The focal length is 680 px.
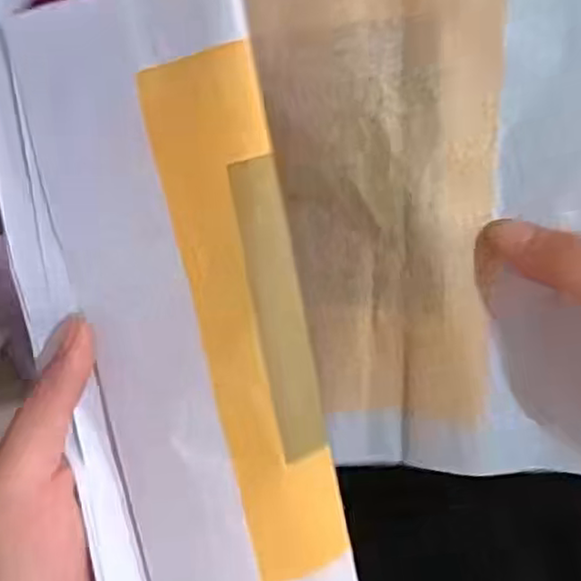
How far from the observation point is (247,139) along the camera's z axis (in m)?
0.22

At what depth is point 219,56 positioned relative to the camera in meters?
0.21

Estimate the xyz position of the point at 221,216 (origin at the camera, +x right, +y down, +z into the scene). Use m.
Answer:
(-0.022, -0.024, 0.220)

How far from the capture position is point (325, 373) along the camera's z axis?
0.942ft

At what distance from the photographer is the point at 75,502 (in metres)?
0.23

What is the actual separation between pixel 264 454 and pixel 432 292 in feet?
0.29

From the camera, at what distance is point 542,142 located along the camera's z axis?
0.24 metres

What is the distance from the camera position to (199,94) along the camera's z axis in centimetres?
21.1

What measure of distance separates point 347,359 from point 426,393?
3.5cm

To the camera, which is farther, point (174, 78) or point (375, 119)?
point (375, 119)

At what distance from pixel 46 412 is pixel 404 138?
154 mm

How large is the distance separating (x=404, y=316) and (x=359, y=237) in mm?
36

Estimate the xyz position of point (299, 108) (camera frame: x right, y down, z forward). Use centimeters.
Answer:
(0.3, -6.5, 24.3)

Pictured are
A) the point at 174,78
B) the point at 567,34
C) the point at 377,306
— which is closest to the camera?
the point at 174,78

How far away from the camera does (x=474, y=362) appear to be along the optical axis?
0.886 feet

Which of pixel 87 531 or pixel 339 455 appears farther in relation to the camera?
pixel 339 455

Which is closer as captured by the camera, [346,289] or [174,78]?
[174,78]

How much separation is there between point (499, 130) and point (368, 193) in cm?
4.9

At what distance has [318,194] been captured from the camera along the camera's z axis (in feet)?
0.84

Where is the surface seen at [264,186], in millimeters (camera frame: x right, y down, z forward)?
(-9, -34, 222)

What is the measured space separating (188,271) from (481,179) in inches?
4.31

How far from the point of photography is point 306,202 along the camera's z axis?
25.9 cm

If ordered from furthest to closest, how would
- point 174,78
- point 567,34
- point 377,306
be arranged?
point 377,306
point 567,34
point 174,78
